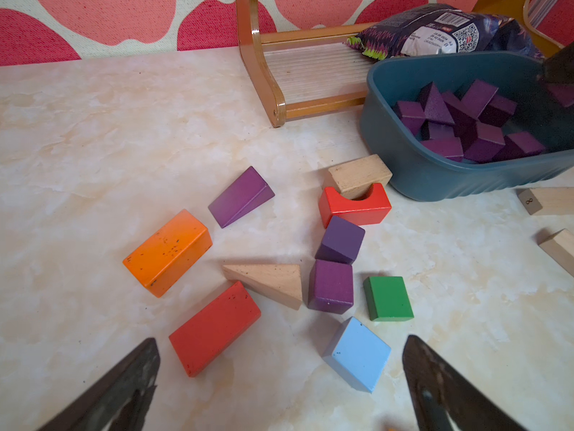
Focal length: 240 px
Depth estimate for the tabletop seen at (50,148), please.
about 25.6 centimeters

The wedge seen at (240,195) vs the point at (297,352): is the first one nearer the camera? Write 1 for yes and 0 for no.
0

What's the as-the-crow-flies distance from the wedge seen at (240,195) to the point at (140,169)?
about 12.1 centimeters

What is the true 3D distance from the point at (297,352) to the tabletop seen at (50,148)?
about 32.6 centimeters

